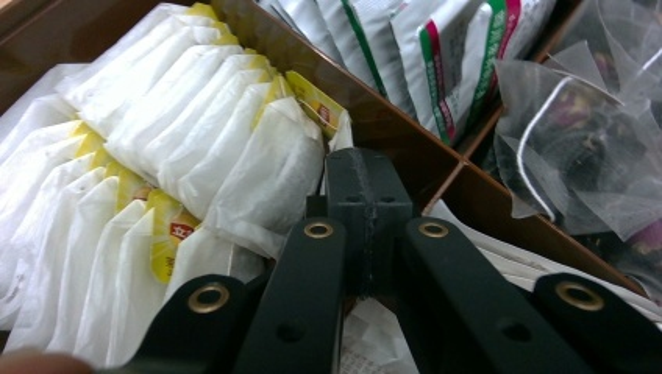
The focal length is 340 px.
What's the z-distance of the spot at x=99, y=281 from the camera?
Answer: approx. 9.9 centimetres
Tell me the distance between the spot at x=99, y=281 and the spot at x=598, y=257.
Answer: approx. 14.1 centimetres
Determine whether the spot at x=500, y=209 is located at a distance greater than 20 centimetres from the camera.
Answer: no
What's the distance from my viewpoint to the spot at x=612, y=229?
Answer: approx. 8.9 centimetres
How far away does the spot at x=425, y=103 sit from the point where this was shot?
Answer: approx. 12.5 centimetres
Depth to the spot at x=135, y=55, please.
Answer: approx. 11.5 centimetres
